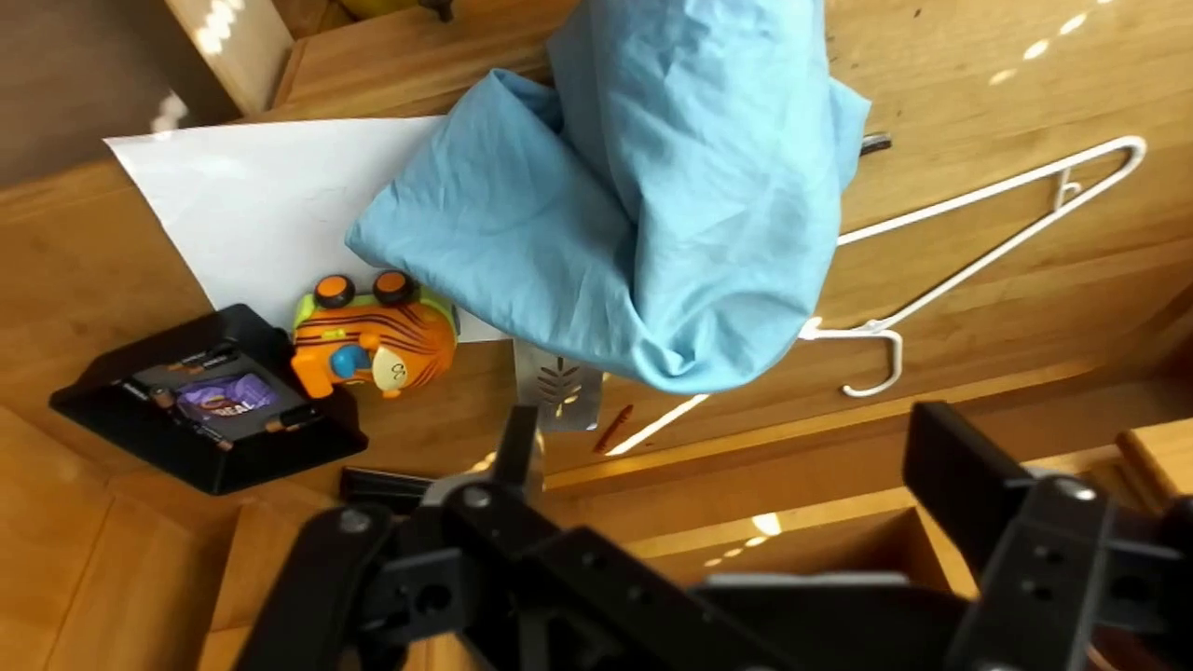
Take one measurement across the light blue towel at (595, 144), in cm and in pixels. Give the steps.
True span ≈ 22.0 cm
Edges: (462, 99), (838, 228)
Span in the image = √((838 − 462)² + (228 − 99)²) = 398 px
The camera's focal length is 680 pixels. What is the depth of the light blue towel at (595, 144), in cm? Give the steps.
Depth = focal length × true span / span in the image = 680 × 22.0 / 398 = 37.6 cm
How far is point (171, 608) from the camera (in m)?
0.694
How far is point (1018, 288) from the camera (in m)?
0.608
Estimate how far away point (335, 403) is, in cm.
58.4
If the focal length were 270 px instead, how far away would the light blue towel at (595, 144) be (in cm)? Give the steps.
Depth = focal length × true span / span in the image = 270 × 22.0 / 398 = 14.9 cm
